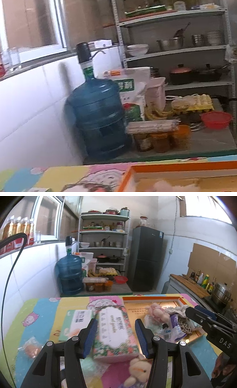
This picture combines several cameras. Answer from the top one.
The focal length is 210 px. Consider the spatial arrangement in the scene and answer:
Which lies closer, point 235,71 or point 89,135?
point 89,135

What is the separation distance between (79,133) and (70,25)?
965 millimetres

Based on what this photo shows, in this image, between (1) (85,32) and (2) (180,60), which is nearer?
(1) (85,32)

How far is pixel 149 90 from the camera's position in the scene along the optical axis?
141.0 cm

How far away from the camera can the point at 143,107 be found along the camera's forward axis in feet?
4.508

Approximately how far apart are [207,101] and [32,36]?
1.240 m

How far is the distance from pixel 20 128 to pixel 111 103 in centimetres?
45.8

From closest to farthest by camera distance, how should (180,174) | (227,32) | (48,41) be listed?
(180,174) < (48,41) < (227,32)

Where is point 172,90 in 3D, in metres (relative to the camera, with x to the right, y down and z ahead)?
(0.502, -0.064, 1.919)

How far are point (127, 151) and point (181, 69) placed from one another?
1221 mm

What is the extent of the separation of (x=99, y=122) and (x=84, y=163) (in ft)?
0.829

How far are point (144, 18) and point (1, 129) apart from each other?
1556 millimetres

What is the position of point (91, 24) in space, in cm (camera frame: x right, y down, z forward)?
(-28.8, -72.8, 199.4)

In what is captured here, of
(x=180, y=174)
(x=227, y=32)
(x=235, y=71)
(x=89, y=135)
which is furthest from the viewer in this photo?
(x=235, y=71)

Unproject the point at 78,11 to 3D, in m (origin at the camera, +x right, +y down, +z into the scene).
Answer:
(-0.392, -0.787, 1.778)

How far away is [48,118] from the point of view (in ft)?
2.982

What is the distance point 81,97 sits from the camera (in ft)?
3.341

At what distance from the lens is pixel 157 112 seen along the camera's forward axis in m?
1.387

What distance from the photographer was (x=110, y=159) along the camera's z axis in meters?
1.042

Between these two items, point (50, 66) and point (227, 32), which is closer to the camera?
point (50, 66)

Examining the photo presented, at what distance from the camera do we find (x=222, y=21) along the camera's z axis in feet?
6.142

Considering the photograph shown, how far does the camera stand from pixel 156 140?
973 millimetres

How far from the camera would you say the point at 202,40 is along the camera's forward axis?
76.46 inches
